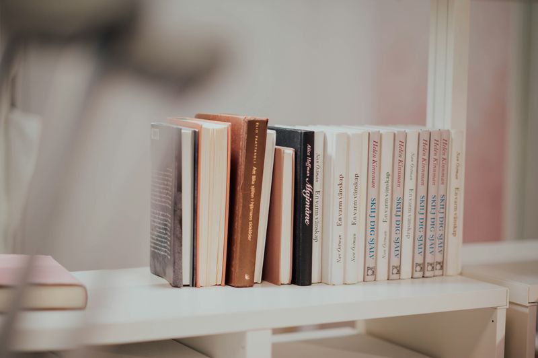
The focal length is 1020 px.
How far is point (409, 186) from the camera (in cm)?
145.1
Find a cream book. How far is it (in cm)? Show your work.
Position in the image: (211, 199)
Opposite edges: (210, 121), (212, 285)
Size in the image = √((212 - 210)² + (285 - 121)²) = 164 px
Actual size ≈ 21.5 cm
Depth = focal length × actual size / size in the image = 1020 × 21.5 / 164 = 133.7 cm
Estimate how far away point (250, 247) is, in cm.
136.2
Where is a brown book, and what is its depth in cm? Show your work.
Position in the image: (244, 194)
Opposite edges: (243, 287), (244, 116)
Size in the image = √((244 - 243)² + (287 - 116)²) = 171 px
Actual size ≈ 22.5 cm
Depth = focal length × actual size / size in the image = 1020 × 22.5 / 171 = 134.2 cm
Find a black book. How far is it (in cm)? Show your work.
Position in the image: (172, 202)
Opposite edges: (172, 124), (175, 286)
Size in the image = √((175 - 172)² + (286 - 124)²) = 162 px
Actual size ≈ 21.0 cm
Depth = focal length × actual size / size in the image = 1020 × 21.0 / 162 = 132.2 cm
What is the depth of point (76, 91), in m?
0.610
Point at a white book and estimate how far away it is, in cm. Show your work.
Position in the image: (333, 207)
Opposite edges: (332, 284), (336, 130)
Size in the image = √((336 - 332)² + (284 - 130)²) = 154 px
Actual size ≈ 20.9 cm
Depth = focal length × actual size / size in the image = 1020 × 20.9 / 154 = 138.4 cm
